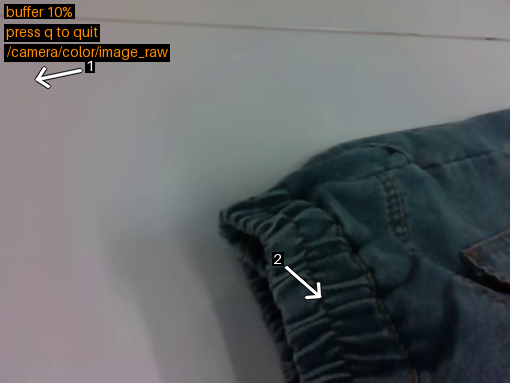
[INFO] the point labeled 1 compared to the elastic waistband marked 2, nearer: the elastic waistband marked 2
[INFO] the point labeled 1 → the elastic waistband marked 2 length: 0.195 m
